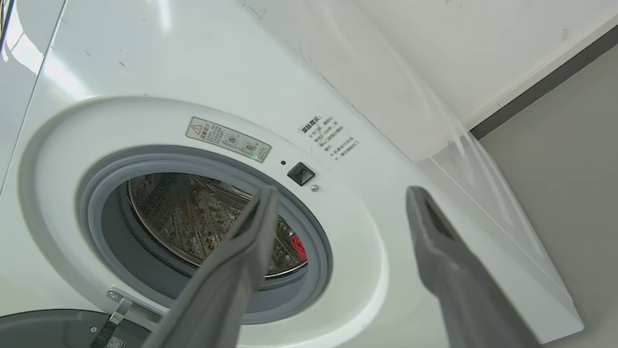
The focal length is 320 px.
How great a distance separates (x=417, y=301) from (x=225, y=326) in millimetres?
413

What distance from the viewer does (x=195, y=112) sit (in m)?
0.326

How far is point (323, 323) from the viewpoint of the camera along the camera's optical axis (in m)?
0.521

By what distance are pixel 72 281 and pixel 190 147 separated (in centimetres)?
35.8

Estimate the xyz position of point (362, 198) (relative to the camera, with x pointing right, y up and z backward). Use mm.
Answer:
(55, -25, -333)

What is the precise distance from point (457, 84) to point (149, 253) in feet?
2.649

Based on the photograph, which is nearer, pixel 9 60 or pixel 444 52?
pixel 9 60

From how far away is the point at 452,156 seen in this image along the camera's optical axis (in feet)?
1.502

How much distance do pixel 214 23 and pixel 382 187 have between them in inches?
8.09

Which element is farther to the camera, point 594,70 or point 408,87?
point 594,70

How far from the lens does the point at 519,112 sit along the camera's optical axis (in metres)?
0.838

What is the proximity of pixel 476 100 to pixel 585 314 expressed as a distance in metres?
0.575

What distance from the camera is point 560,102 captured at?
748mm

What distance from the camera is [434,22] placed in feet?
2.506

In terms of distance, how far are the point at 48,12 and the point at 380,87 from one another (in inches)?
12.74

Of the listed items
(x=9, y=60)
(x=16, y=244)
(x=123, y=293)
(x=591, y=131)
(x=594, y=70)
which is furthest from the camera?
(x=594, y=70)

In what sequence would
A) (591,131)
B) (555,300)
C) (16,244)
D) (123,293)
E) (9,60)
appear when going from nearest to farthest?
(9,60) → (555,300) → (16,244) → (123,293) → (591,131)

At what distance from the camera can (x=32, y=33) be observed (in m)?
0.289

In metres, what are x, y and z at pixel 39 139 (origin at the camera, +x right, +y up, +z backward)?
(-0.288, 0.037, -0.364)

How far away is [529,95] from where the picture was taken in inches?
31.75

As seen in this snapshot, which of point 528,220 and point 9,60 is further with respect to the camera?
point 528,220

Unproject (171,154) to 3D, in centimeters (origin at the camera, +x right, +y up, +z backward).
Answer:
(-14.7, 2.1, -36.1)

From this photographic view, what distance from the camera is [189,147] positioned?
13.95 inches
